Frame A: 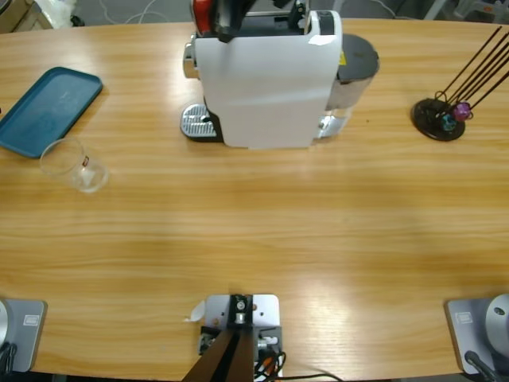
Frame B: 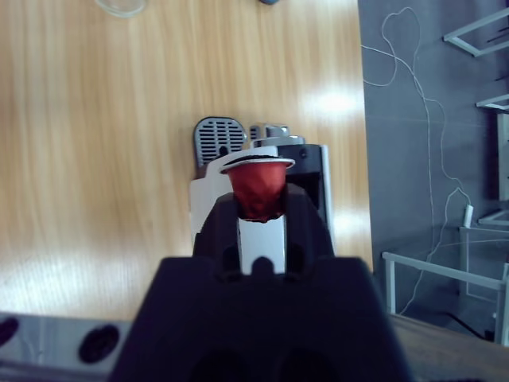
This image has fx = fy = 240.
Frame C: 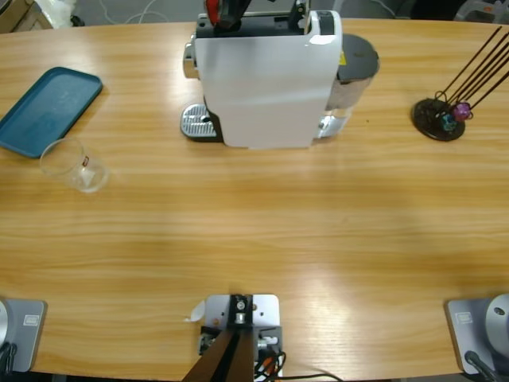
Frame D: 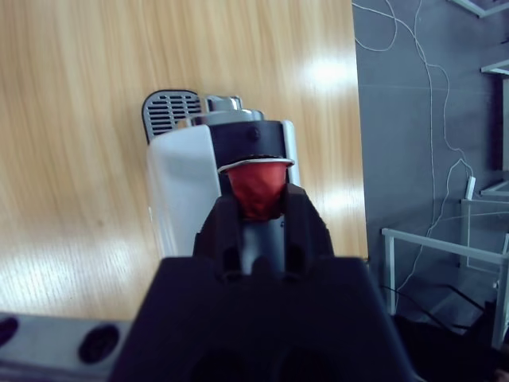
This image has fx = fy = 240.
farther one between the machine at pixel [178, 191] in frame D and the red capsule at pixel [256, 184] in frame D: machine
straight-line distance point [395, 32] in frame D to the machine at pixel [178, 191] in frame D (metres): 2.19
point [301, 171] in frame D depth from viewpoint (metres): 0.42
